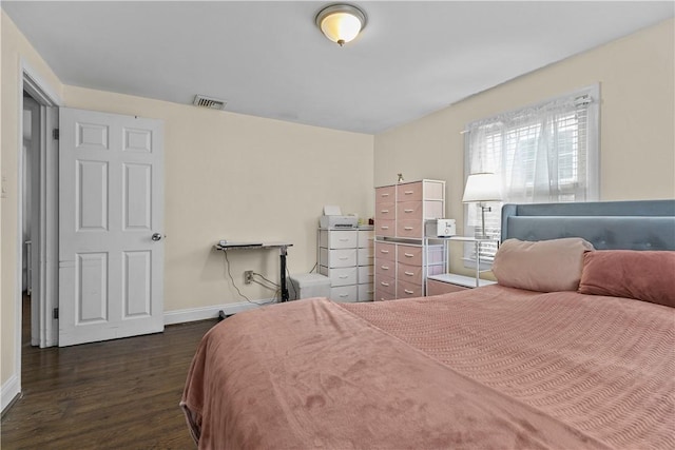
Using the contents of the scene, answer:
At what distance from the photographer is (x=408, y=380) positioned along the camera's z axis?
907mm

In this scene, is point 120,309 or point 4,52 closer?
point 4,52

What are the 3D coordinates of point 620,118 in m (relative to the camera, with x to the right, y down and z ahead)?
(1.98, -0.74, 2.21)

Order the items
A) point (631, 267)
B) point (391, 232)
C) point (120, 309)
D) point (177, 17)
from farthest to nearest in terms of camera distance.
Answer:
1. point (391, 232)
2. point (120, 309)
3. point (177, 17)
4. point (631, 267)

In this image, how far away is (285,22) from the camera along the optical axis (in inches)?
81.3

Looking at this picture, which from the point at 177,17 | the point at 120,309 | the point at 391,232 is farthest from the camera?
the point at 391,232

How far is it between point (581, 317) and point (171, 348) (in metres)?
3.01

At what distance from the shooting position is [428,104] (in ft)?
11.5

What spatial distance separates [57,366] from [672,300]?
3.93m

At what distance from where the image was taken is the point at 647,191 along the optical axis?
209cm

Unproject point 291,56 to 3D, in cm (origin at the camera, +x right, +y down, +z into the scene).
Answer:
(-36, -132, 248)

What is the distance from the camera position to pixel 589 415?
0.79m

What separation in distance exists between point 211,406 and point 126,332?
2.57 m

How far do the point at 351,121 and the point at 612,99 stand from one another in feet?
8.55

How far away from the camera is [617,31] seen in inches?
83.5

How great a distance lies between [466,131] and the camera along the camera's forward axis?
331 centimetres

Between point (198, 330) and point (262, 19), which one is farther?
point (198, 330)

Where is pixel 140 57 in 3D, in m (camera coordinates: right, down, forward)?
(-1.55, -1.32, 2.49)

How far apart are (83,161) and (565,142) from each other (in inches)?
164

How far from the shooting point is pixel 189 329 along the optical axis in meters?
3.31

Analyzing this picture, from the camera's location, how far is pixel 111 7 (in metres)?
1.92

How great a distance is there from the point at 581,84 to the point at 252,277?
12.1 feet

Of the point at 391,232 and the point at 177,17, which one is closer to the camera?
the point at 177,17
